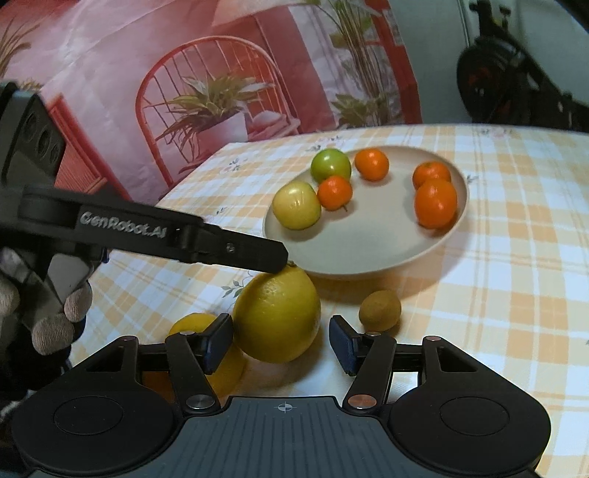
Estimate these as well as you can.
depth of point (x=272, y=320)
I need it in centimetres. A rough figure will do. 13 cm, roughly.
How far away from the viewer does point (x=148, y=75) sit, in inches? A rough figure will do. Close to 20 in.
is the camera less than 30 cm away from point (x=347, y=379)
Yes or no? yes
